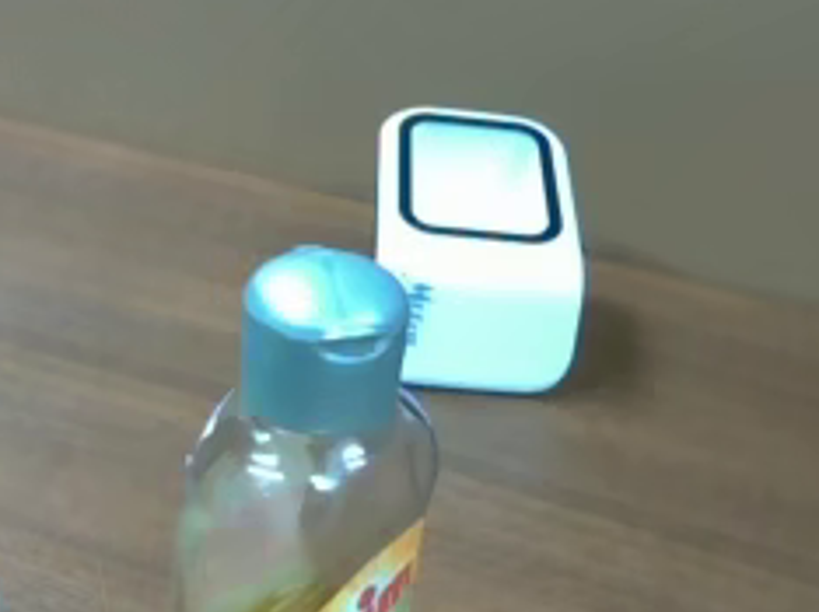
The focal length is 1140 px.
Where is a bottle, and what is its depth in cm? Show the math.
Position in the image: (309, 470)
Edges: (178, 560), (407, 589)
Span in pixels = √((407 − 178)² + (589 − 560)²) = 231 px
Physical span ≈ 4.6 cm
Depth = focal length × physical span ÷ span in pixels = 1140 × 4.6 ÷ 231 = 22.7 cm
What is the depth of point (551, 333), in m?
0.486
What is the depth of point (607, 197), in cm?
62.3
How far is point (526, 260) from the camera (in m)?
0.482
